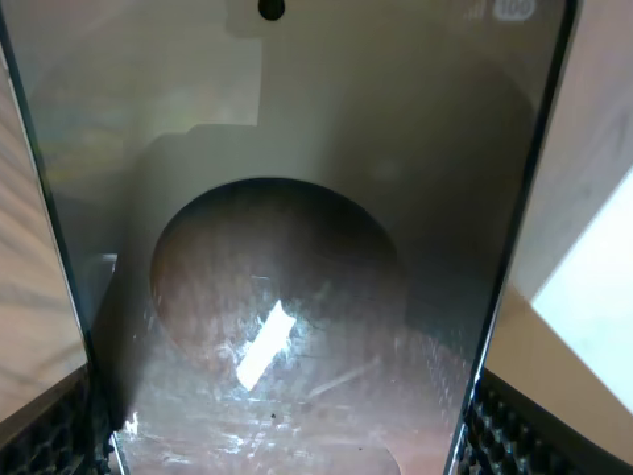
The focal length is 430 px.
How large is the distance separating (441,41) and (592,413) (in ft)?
3.44

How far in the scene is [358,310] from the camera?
80 mm

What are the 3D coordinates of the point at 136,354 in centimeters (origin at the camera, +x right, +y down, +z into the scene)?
(-3.5, 2.3, 8.2)

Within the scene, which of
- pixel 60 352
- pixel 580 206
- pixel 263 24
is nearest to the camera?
pixel 263 24

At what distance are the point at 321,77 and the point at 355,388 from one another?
0.06 meters

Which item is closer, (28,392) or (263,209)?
(263,209)

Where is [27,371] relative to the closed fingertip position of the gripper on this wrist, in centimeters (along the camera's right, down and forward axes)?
(-16.6, 4.6, 14.9)

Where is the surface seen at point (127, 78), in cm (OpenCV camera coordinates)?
(-3.0, -2.5, 6.6)

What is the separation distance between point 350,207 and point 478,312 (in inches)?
1.20

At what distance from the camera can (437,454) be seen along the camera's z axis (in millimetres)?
88

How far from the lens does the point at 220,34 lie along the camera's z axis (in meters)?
0.06

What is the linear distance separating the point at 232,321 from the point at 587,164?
49.9 cm

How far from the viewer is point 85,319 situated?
80 millimetres

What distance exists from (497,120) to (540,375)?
1.02 meters

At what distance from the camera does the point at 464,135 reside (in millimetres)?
68

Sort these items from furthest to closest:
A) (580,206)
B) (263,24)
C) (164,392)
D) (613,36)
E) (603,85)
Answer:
(580,206) > (603,85) > (613,36) > (164,392) > (263,24)

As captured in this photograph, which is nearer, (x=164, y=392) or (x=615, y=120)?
(x=164, y=392)

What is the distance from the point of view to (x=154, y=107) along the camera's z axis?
0.07 metres

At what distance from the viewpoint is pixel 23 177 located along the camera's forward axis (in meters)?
0.15

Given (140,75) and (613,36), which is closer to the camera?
(140,75)

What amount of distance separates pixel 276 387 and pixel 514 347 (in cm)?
102.2

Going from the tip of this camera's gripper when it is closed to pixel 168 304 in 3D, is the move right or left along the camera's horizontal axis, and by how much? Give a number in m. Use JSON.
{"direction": "left", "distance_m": 0.022}

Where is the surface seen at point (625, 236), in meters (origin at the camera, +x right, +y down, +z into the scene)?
(0.453, -0.001, 0.648)

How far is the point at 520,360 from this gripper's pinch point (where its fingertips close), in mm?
1002

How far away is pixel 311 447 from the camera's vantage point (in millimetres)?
88

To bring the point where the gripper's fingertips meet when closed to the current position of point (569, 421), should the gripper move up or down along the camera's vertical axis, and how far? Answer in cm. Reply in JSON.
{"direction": "down", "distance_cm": 33.7}

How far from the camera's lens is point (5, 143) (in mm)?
139
